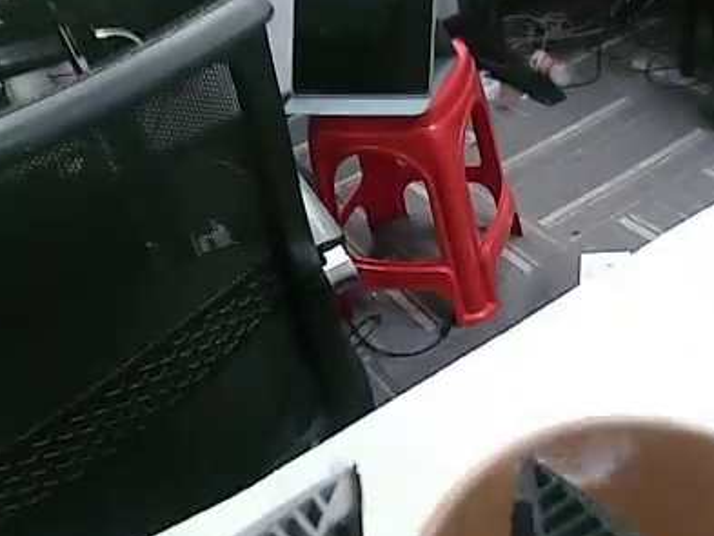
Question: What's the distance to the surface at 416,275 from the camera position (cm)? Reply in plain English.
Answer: Looks like 141 cm.

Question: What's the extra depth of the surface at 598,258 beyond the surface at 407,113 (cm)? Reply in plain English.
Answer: Roughly 22 cm.

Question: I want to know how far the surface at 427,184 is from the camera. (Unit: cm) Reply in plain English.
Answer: Estimated at 133 cm.

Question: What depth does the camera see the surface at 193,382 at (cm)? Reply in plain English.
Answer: I'd estimate 72 cm.

